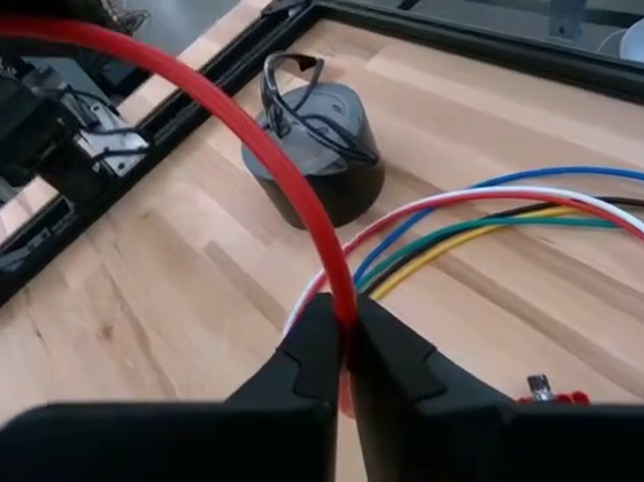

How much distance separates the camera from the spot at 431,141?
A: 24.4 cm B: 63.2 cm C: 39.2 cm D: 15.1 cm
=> C
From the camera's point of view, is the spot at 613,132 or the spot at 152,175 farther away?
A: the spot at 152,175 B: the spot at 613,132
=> A
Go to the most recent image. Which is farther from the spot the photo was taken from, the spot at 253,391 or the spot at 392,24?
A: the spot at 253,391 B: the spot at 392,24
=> B
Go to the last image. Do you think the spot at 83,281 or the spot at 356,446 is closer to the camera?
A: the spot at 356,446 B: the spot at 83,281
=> A
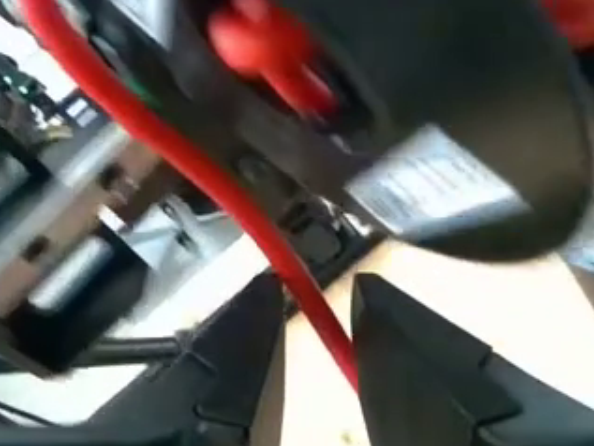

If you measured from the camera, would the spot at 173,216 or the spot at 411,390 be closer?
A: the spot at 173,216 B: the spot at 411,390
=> B
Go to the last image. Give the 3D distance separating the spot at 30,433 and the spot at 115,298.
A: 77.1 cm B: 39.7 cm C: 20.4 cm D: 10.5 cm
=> D
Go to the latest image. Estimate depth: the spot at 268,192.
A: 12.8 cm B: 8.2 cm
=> A
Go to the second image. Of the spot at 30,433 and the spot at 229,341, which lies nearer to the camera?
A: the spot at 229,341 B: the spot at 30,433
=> B
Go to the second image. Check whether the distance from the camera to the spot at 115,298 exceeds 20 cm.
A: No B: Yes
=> A
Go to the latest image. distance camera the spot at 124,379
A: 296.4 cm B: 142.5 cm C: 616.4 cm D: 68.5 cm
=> D
